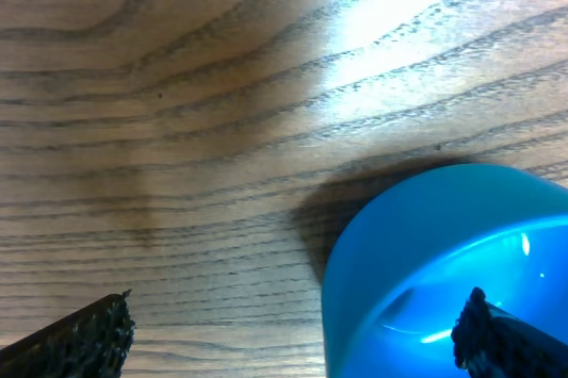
The gripper must shift which way to line up with the blue bowl at (475, 225), left or right?
a: right
b: left
=> a
For alignment with the blue bowl at (475, 225), how much vertical motion in the tool frame does the gripper need?
a: 3.8 centimeters down
b: 3.8 centimeters up
=> b
